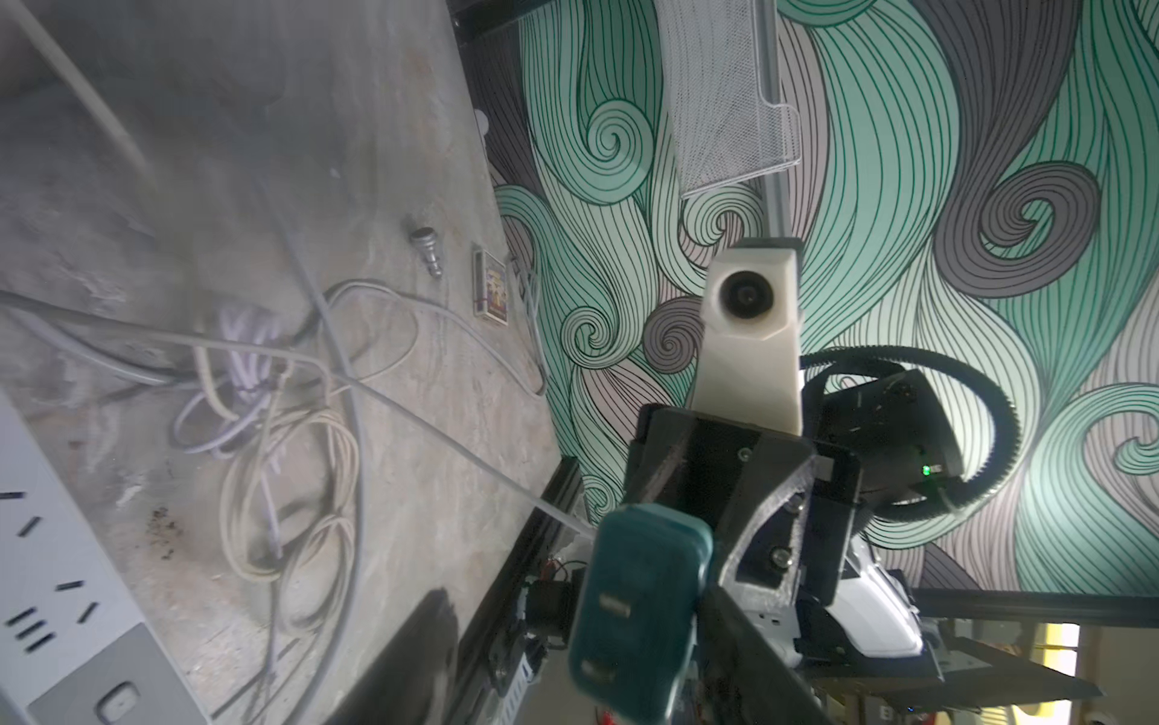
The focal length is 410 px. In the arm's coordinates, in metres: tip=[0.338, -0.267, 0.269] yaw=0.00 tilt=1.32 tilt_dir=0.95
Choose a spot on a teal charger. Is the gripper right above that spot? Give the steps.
Teal charger: pixel (629, 650)
Going straight down, the gripper lands at: (97, 590)
Gap right in the picture ≈ 0.007 m
Gap up in the picture ≈ -0.010 m
Picture right, in the arm's axes = (cos(yaw), sin(yaw)) = (cos(0.00), sin(0.00)) = (1.000, 0.000)
Picture up, in the arm's axes = (-sin(yaw), cos(yaw)) = (0.000, 1.000)
Move = gap right × picture right + gap up × picture up = 0.007 × (1.000, 0.000) + (-0.010) × (0.000, 1.000) = (0.007, -0.010) m
Target = tip + move = (0.338, -0.267) + (0.007, -0.010) = (0.345, -0.277) m
Length of the move = √(0.007² + (-0.010)²) = 0.012 m
Lined up (within 0.02 m)? 0.012 < 0.02, so yes
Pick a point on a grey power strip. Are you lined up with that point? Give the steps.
Grey power strip: pixel (90, 655)
Going straight down, the gripper lands at: (97, 590)
Gap right in the picture ≈ 0.007 m
Gap up in the picture ≈ -0.024 m
Picture right, in the arm's axes = (cos(yaw), sin(yaw)) = (cos(0.00), sin(0.00)) = (1.000, 0.000)
Picture up, in the arm's axes = (-sin(yaw), cos(yaw)) = (0.000, 1.000)
Move = gap right × picture right + gap up × picture up = 0.007 × (1.000, 0.000) + (-0.024) × (0.000, 1.000) = (0.007, -0.024) m
Target = tip + move = (0.338, -0.267) + (0.007, -0.024) = (0.345, -0.291) m
Length of the move = √(0.007² + (-0.024)²) = 0.025 m
Lined up (within 0.02 m)? 0.025 ≥ 0.02, so no
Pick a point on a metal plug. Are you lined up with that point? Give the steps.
Metal plug: pixel (424, 237)
Going straight down, the gripper lands at: (97, 590)
Gap right in the picture ≈ 0.152 m
Gap up in the picture ≈ 0.316 m
Picture right, in the arm's axes = (cos(yaw), sin(yaw)) = (cos(0.00), sin(0.00)) = (1.000, 0.000)
Picture up, in the arm's axes = (-sin(yaw), cos(yaw)) = (0.000, 1.000)
Move = gap right × picture right + gap up × picture up = 0.152 × (1.000, 0.000) + 0.316 × (0.000, 1.000) = (0.152, 0.316) m
Target = tip + move = (0.338, -0.267) + (0.152, 0.316) = (0.490, 0.049) m
Length of the move = √(0.152² + 0.316²) = 0.351 m
Lined up (within 0.02 m)? 0.351 ≥ 0.02, so no
